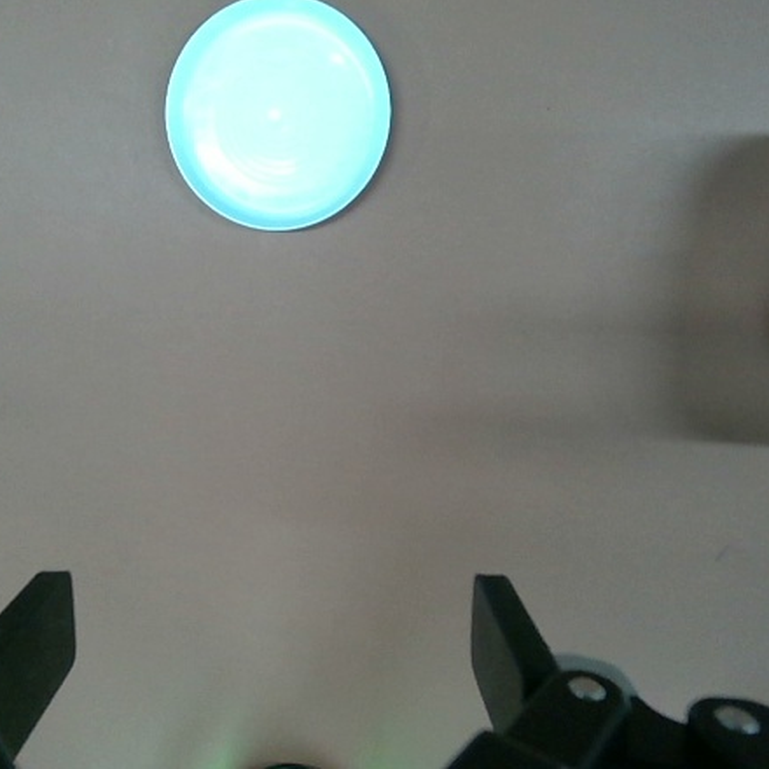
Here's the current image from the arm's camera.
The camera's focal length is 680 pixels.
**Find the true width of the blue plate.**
19 centimeters

